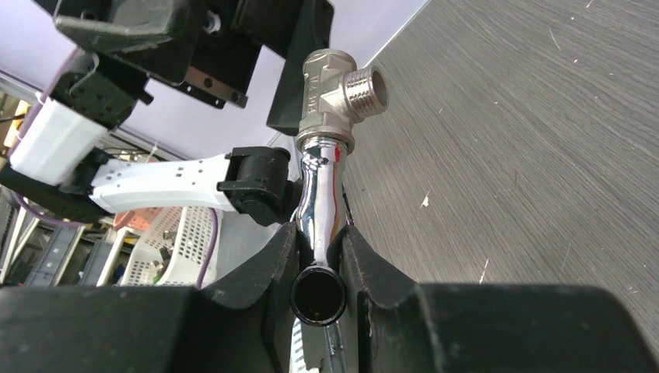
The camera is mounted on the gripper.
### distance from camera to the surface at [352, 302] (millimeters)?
94mm

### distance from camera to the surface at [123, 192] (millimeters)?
430mm

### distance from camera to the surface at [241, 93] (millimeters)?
222mm

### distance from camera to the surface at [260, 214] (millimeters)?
423mm

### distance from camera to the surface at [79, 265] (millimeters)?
3444mm

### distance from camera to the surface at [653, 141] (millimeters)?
240mm

